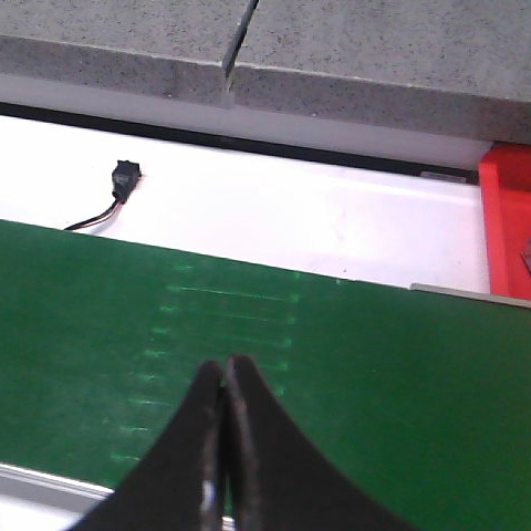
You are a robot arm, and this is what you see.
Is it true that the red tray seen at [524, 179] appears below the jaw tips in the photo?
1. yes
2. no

2. no

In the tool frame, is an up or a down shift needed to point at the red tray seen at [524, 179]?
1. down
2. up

1. down

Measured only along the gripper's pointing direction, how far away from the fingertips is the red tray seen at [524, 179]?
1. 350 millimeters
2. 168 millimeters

1. 350 millimeters

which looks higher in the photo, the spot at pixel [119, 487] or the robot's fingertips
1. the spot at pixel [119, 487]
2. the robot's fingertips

2. the robot's fingertips

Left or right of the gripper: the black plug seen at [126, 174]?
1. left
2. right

1. left

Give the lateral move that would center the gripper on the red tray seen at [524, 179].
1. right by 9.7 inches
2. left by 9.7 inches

1. right by 9.7 inches

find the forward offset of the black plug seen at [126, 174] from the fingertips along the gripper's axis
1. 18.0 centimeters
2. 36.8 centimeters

2. 36.8 centimeters

